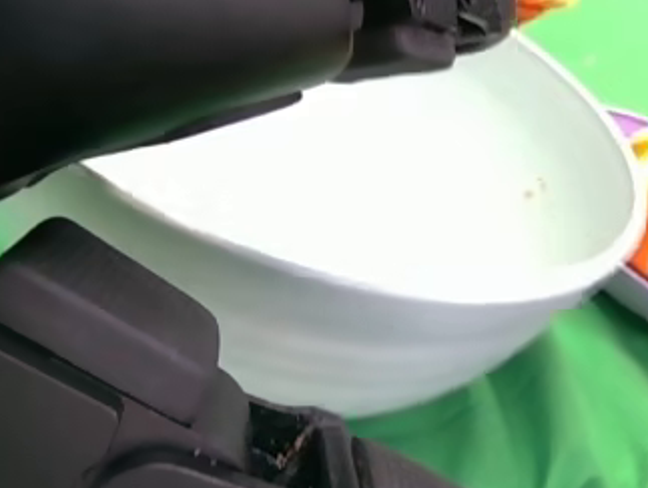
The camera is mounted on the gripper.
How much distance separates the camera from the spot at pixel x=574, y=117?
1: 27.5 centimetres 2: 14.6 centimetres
1: 27.5 centimetres
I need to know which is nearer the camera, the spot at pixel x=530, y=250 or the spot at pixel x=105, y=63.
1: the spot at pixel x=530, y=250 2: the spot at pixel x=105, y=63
2: the spot at pixel x=105, y=63
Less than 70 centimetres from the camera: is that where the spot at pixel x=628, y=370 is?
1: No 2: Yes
2: Yes
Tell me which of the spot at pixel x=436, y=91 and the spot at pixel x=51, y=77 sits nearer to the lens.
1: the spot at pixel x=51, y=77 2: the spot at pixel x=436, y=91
1: the spot at pixel x=51, y=77
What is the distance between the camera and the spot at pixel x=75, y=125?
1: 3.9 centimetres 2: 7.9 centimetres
2: 7.9 centimetres
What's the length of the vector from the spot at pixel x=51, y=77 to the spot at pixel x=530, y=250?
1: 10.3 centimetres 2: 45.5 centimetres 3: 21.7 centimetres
3: 21.7 centimetres
